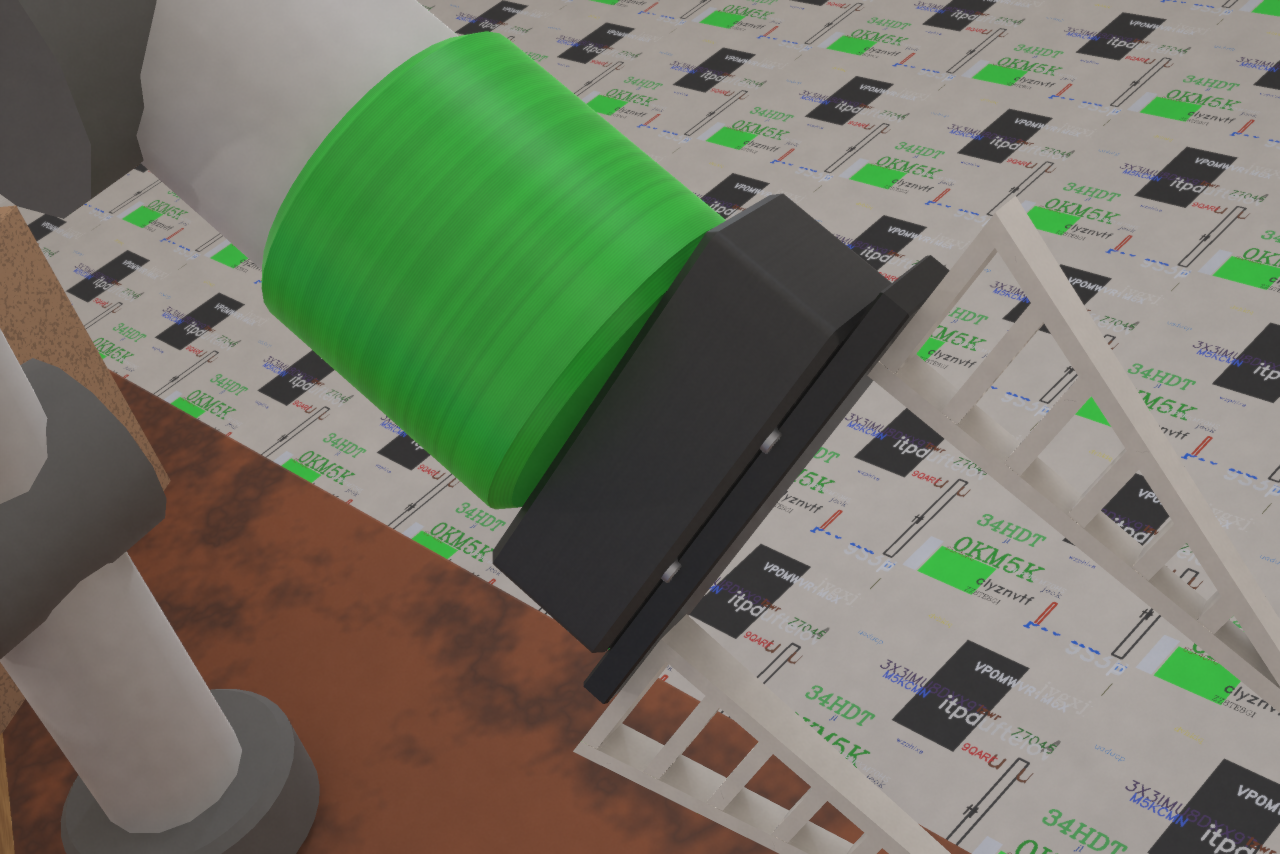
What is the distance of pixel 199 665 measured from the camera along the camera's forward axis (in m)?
0.81

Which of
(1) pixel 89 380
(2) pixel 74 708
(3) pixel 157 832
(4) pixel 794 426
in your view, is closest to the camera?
(4) pixel 794 426

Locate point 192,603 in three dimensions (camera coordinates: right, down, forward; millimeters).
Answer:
(-209, 83, 844)

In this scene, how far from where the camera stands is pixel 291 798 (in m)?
0.69

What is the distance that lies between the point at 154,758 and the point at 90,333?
1806 millimetres

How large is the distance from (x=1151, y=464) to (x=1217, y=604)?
0.082 feet

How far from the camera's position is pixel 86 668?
632 mm

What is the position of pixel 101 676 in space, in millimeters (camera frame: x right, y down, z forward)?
(-190, 88, 636)

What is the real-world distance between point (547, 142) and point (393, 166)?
26mm

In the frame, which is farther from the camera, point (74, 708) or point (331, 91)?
point (74, 708)

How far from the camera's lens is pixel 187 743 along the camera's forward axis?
0.67 m

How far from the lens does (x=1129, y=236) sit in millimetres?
1928

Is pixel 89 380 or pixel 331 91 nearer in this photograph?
pixel 331 91

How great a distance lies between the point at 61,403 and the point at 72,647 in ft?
0.28

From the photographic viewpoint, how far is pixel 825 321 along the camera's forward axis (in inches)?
11.28

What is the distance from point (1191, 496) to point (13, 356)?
0.42 metres

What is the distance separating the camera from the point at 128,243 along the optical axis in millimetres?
2539

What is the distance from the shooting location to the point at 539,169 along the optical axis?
300 millimetres

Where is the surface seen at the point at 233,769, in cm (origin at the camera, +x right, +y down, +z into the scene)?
(-15.6, 13.2, 69.4)

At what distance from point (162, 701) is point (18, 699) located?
19.5cm

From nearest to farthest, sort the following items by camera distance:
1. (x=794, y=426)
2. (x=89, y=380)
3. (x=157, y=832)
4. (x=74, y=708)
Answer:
(x=794, y=426)
(x=74, y=708)
(x=157, y=832)
(x=89, y=380)

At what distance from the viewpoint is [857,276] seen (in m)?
0.30

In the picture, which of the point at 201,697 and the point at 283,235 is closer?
the point at 283,235
